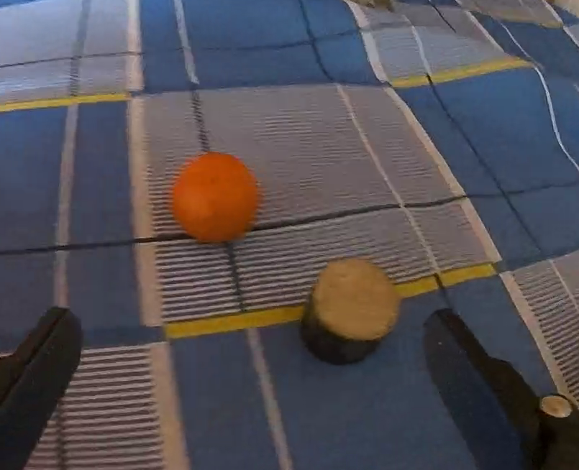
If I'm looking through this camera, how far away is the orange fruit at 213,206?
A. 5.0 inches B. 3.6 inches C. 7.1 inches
C.
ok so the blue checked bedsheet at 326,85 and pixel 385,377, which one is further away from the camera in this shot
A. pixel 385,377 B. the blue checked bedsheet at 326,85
B.
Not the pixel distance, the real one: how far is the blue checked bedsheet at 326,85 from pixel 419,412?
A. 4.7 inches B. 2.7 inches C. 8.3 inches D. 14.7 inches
C.
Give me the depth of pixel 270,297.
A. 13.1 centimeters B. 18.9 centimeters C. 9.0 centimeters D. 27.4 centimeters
B.
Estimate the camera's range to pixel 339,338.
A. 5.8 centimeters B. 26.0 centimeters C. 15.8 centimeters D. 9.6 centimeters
C.
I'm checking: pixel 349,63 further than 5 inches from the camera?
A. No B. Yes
B.
